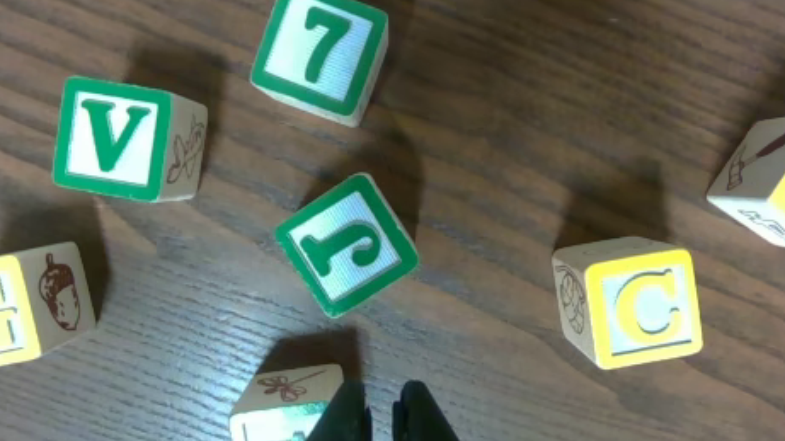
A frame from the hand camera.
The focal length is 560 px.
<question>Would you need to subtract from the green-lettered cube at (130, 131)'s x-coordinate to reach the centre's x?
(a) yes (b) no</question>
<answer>(b) no</answer>
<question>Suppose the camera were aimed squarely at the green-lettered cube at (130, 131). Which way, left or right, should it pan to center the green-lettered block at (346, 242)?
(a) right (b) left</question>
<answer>(a) right</answer>
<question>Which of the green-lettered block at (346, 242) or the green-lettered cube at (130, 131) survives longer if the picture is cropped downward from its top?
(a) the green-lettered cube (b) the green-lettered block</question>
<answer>(b) the green-lettered block</answer>
